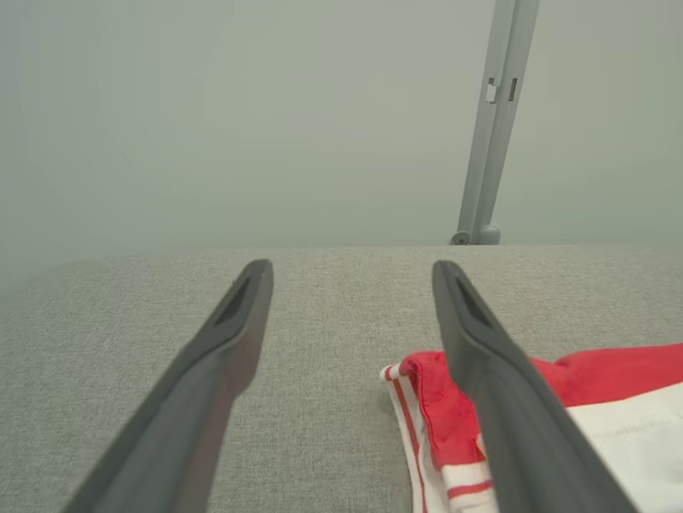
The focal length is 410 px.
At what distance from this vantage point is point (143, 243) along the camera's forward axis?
718 mm

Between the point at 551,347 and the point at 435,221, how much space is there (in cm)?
46.6

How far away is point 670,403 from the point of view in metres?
0.192

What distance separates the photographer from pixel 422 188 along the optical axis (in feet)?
2.274

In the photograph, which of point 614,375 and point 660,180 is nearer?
point 614,375

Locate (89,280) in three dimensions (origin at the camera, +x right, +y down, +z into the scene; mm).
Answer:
(-233, 22, 369)

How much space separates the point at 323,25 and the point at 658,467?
59.9cm

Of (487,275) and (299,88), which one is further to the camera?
(299,88)

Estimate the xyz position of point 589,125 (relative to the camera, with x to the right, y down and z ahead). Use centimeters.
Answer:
(41.7, -21.9, 66.1)

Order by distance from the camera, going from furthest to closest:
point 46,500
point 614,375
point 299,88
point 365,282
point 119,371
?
1. point 299,88
2. point 365,282
3. point 119,371
4. point 614,375
5. point 46,500

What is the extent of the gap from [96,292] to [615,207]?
83.3 cm

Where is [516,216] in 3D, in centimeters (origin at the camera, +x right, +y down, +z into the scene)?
(32.7, -7.6, 74.2)

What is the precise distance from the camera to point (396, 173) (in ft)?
2.225

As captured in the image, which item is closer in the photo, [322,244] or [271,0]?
[271,0]

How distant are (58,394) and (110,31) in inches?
20.81

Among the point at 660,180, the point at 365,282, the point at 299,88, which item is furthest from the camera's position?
the point at 660,180

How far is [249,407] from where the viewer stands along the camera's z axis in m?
0.236

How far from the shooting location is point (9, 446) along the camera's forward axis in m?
0.217

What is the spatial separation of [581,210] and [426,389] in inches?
26.95

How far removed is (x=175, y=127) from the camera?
2.044ft

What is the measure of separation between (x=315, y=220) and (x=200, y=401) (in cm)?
65.3

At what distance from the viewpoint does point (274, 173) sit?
669 mm

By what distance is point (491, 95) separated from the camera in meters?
0.627
